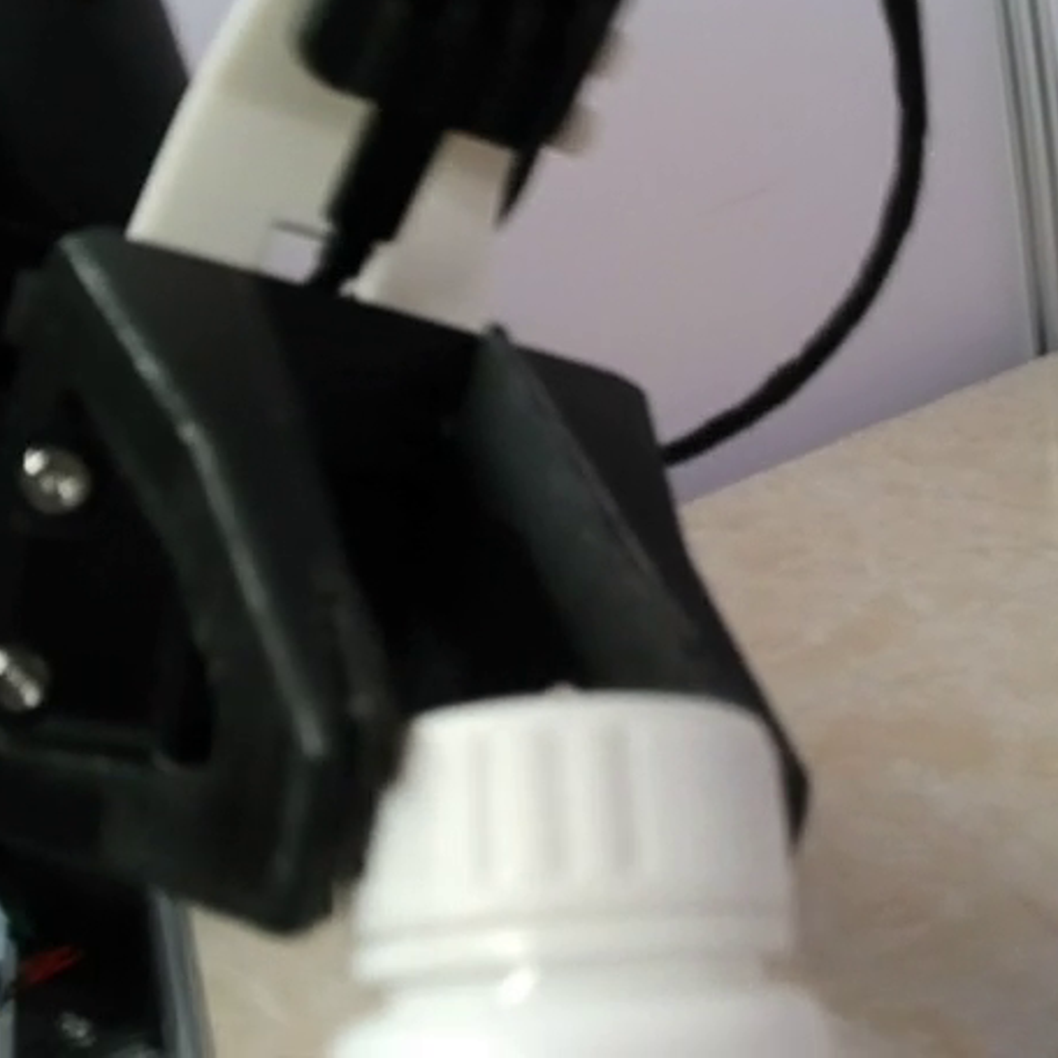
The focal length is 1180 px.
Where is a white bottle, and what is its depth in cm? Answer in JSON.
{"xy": [578, 894], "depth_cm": 6.2}
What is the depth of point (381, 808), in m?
0.07
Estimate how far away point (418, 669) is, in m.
0.14
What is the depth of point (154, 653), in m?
0.12
